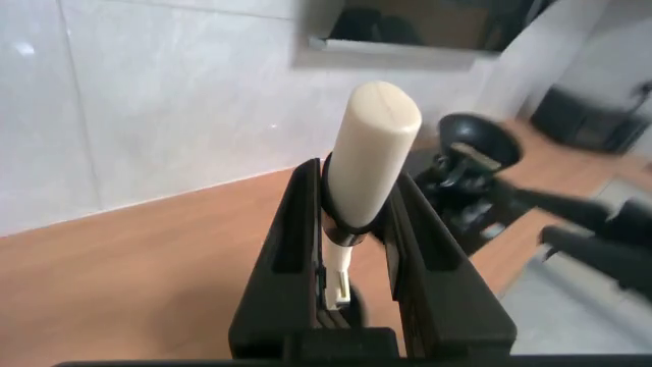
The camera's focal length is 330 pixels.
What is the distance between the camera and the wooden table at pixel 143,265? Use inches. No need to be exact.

About 23 in

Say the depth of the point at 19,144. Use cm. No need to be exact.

About 55 cm

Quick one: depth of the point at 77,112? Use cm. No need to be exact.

About 58 cm

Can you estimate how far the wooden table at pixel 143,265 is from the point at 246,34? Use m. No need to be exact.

About 0.50 m

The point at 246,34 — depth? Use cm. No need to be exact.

About 69 cm

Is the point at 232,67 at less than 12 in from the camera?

No

